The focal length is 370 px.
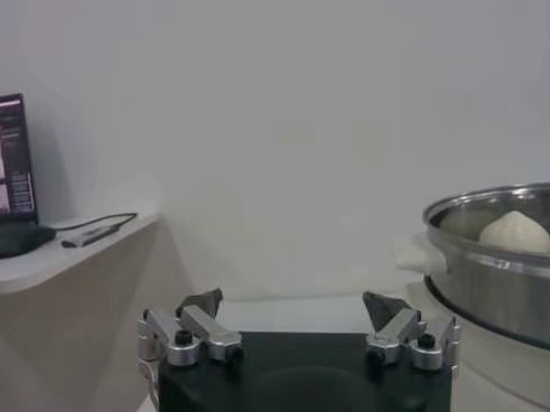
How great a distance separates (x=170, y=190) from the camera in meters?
0.739

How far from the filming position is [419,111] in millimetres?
647

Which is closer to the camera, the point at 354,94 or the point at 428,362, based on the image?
the point at 428,362

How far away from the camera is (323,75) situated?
66.1 cm

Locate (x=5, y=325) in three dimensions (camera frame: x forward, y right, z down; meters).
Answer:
(0.862, -0.632, 0.279)

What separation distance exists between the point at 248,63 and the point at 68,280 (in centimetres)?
60.0

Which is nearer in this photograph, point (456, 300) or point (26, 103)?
point (456, 300)

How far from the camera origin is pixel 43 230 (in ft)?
1.918

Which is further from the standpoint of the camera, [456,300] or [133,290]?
[133,290]

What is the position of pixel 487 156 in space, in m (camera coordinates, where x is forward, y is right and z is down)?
(0.643, 0.377, -0.088)

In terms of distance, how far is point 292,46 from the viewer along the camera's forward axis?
0.660 meters

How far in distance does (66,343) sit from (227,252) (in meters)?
0.455

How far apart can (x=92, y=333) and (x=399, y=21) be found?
892mm

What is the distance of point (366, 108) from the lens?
65.9 cm

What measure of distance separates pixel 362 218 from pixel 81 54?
633 millimetres

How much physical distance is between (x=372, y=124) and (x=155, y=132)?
415mm

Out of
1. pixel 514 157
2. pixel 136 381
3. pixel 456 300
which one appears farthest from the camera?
pixel 136 381

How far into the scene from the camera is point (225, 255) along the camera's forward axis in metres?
0.747

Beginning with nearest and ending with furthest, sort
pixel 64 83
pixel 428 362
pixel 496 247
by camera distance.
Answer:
1. pixel 428 362
2. pixel 496 247
3. pixel 64 83

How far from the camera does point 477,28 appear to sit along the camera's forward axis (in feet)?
2.008

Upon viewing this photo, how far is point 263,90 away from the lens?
2.231 ft

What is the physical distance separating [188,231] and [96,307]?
28.6 cm

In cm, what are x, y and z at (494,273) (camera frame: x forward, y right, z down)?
(27.6, 16.7, 5.2)
